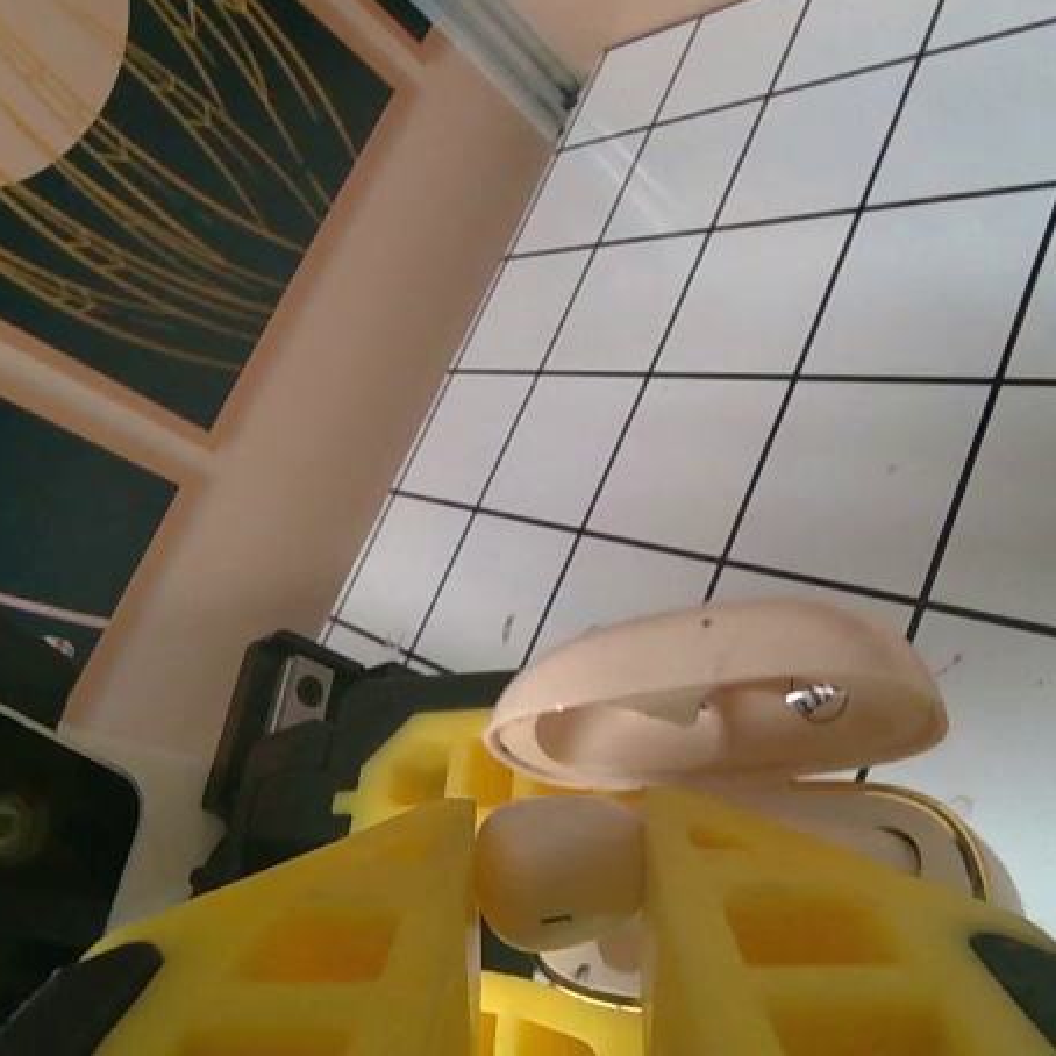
- the earbud depth (centimetres): 8.8
- measured depth of the lid (centimetres): 9.6
- longest side of the lid (centimetres): 4.9
- estimated 3D distance, the lid at [859, 701] to the earbud at [561, 859] (centimetres): 3.5
